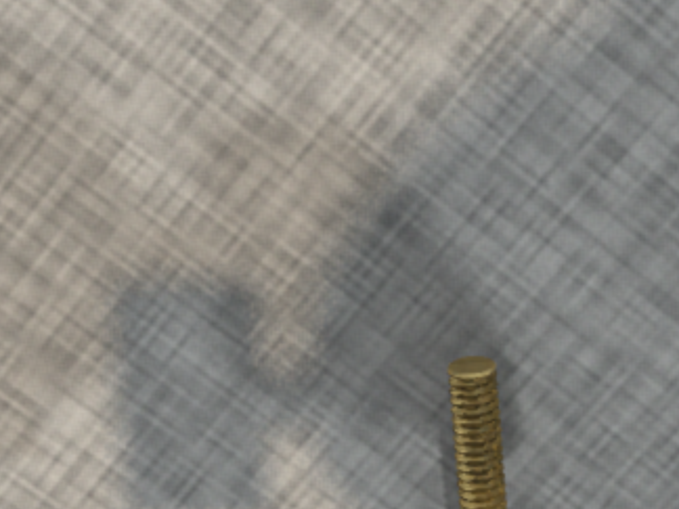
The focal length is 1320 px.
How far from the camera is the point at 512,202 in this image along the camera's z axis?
0.676 ft

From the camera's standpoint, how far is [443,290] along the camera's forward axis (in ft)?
0.69

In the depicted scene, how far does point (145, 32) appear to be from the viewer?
202 millimetres

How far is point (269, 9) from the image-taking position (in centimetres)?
20.0

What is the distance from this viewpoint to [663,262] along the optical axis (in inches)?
8.16

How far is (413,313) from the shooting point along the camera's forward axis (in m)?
0.21

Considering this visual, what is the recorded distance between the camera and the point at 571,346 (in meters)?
0.21

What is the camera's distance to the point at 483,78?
0.657ft

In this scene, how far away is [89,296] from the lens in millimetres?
217
